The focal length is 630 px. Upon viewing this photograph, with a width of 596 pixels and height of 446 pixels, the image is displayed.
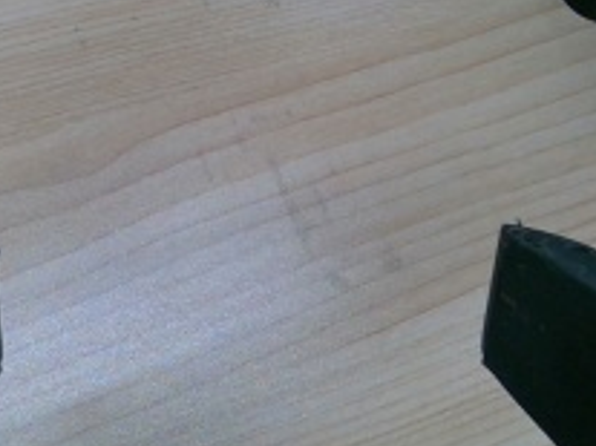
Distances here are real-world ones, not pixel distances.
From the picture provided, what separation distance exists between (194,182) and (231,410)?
6.3cm

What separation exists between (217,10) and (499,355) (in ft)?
0.470

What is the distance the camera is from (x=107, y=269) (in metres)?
0.162

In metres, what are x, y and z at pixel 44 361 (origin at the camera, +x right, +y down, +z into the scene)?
(-0.064, 0.035, 0.150)

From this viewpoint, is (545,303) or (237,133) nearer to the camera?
(545,303)

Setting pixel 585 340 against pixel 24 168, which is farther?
pixel 24 168

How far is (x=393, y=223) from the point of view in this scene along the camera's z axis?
0.603 feet

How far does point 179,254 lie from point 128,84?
0.057m

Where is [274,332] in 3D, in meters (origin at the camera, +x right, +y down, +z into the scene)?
(-0.007, 0.029, 0.165)

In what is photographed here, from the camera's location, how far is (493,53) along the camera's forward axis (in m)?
0.214

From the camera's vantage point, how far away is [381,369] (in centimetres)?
16.7

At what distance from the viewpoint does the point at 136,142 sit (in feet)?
0.583

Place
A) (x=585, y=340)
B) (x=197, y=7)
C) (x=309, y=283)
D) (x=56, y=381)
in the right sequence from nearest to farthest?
(x=585, y=340) < (x=56, y=381) < (x=309, y=283) < (x=197, y=7)

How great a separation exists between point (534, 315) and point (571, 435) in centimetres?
1.6

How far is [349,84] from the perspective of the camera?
0.199 meters

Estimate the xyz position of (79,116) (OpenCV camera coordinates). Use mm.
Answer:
(-65, -32, 177)

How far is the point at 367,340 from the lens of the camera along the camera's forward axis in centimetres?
17.0

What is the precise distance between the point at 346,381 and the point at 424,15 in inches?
4.82

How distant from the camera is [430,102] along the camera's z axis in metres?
0.202

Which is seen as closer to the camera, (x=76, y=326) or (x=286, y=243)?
(x=76, y=326)

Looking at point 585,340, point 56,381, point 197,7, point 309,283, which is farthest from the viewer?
point 197,7

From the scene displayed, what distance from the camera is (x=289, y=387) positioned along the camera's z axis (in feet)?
0.528
